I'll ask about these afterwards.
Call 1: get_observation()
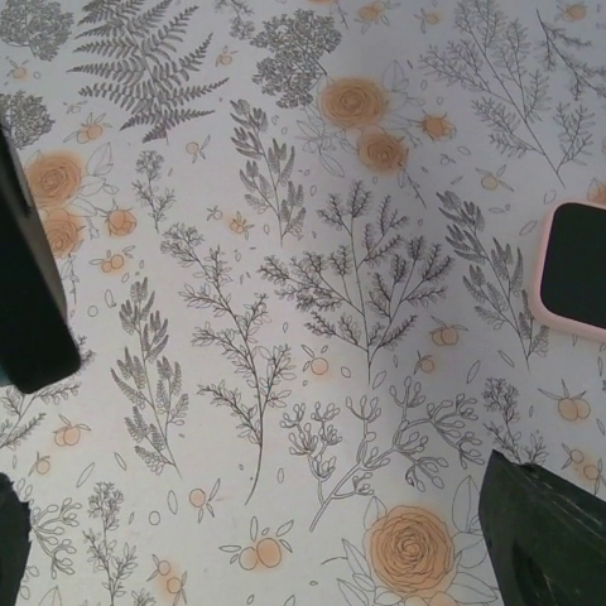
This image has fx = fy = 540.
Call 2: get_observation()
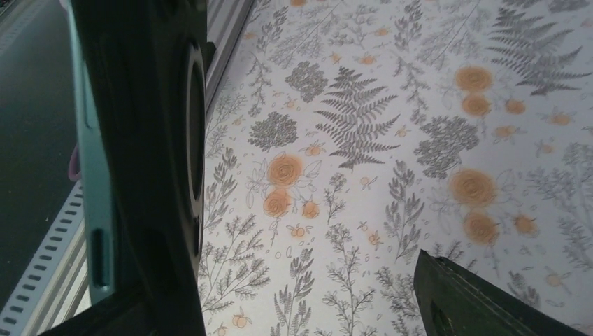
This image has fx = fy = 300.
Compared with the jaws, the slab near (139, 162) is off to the left.
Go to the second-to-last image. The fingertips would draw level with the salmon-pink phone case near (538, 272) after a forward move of 7.6 inches.
